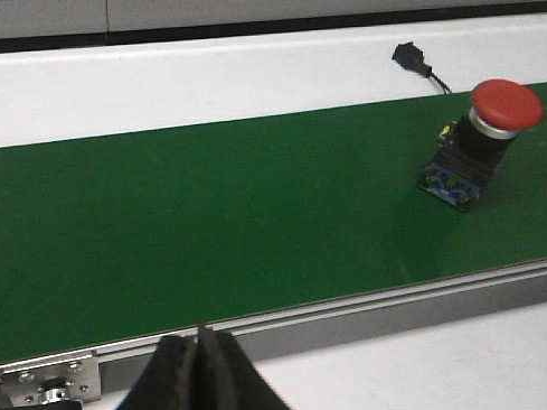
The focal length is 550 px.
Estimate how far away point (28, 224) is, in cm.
32.6
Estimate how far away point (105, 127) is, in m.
0.472
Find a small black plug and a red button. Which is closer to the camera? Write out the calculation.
Small black plug: at (407, 55), depth ≈ 54.5 cm
Red button: at (503, 103), depth ≈ 31.4 cm
Compare the depths: 31.4 < 54.5
Closer to the camera: red button
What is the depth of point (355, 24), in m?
0.581
